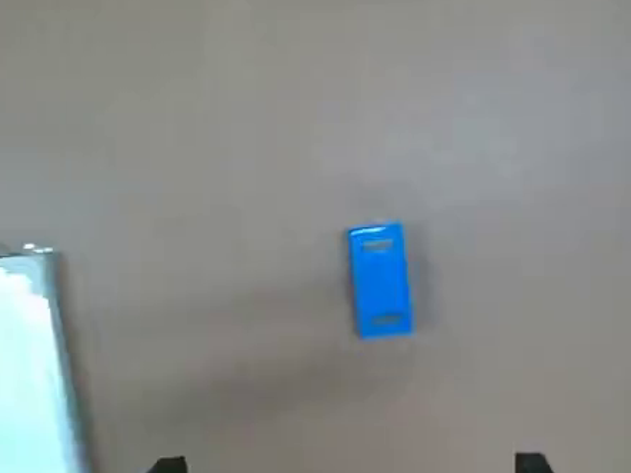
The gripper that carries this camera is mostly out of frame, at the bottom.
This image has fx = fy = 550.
Question: Along the gripper's pointing direction, would the blue eraser lie beyond a 20 cm advance? Return a boolean.
Answer: True

Question: sideways move needed to align with the blue eraser, in centimetres?
Answer: Looks like 0.3 cm to the right.

